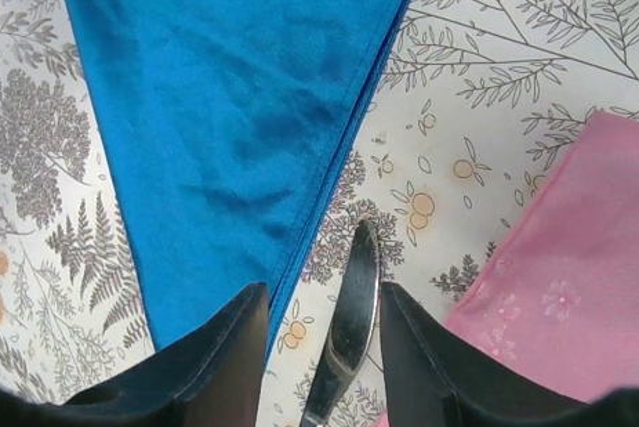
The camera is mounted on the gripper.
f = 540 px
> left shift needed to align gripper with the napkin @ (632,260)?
no
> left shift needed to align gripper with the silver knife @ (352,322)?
no
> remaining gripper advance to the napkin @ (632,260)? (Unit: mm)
The napkin @ (632,260): 38 millimetres.
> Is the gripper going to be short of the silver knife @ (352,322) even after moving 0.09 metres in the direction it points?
no
